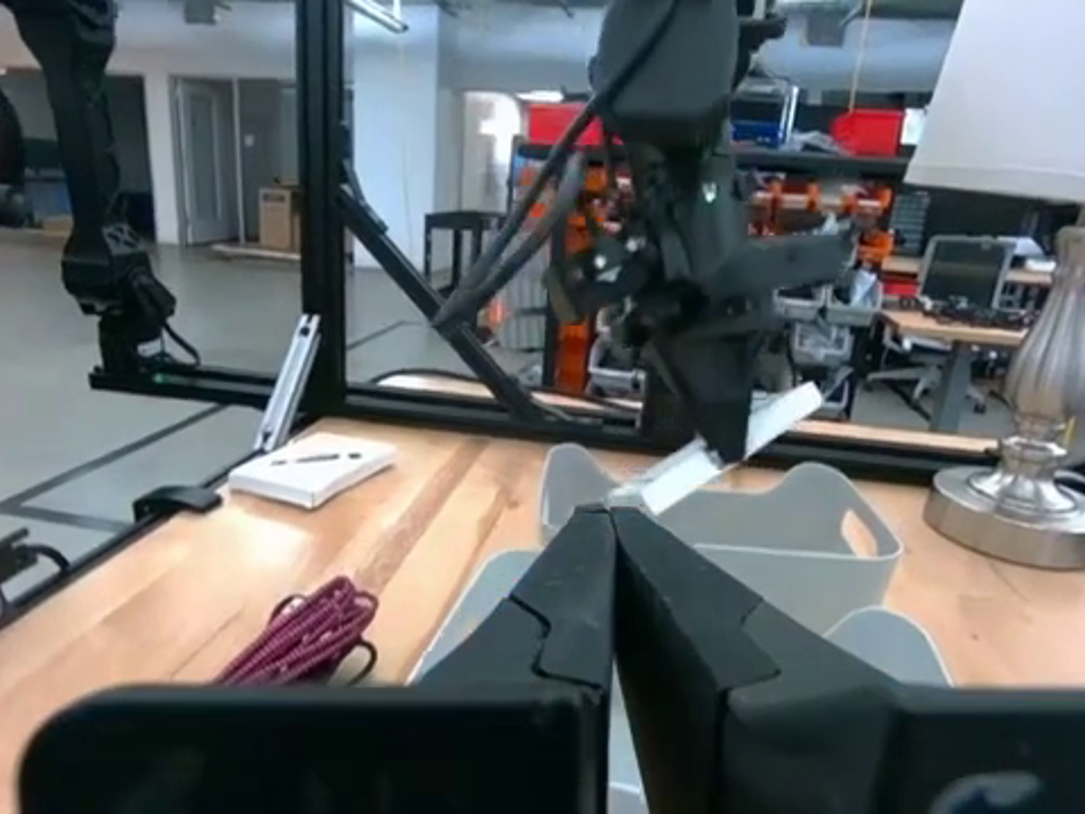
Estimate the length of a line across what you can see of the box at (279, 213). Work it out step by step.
Actual size ≈ 38.9 cm
Endpoints: (279, 186), (279, 249)
Size in the image = 249 − 186 = 63 px
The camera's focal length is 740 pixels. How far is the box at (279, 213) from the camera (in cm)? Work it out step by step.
Distance from the camera = focal length × actual size / size in the image = 740 × 38.9 / 63 = 456.9 cm
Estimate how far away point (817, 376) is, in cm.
210.3
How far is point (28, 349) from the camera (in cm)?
368.0
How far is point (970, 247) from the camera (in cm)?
333.5
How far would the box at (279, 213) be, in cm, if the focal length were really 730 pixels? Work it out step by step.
Distance from the camera = focal length × actual size / size in the image = 730 × 38.9 / 63 = 450.7 cm
